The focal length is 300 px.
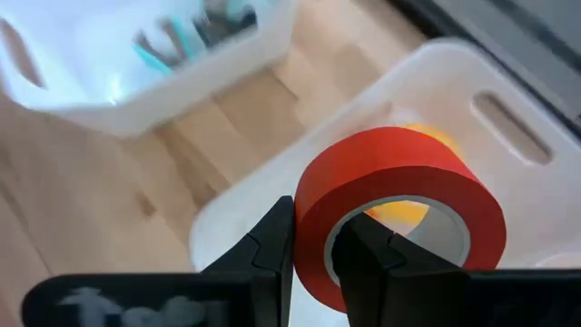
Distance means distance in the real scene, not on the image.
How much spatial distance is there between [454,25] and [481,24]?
1.15 inches

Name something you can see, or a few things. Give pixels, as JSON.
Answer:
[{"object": "red tape roll", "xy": [399, 213]}]

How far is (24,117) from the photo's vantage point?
0.821ft

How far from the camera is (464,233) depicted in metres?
0.088

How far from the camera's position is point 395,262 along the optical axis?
63 millimetres

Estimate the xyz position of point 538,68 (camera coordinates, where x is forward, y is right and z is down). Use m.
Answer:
(0.258, 0.220, -0.084)

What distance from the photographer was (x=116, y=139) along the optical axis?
24.5 centimetres

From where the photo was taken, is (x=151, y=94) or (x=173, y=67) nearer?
(x=151, y=94)

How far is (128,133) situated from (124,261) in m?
0.098

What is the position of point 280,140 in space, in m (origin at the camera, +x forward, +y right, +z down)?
(0.245, -0.007, -0.019)

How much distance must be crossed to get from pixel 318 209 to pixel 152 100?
0.562 ft

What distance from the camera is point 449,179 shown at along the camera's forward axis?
0.079 metres

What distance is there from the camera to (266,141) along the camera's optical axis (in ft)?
0.803

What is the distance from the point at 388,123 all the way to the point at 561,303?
0.724ft

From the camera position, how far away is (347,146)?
0.312 ft

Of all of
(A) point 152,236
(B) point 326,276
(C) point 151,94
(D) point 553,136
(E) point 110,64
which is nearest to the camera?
(B) point 326,276

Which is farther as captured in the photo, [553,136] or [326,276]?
[553,136]

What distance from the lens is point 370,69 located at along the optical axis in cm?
26.1
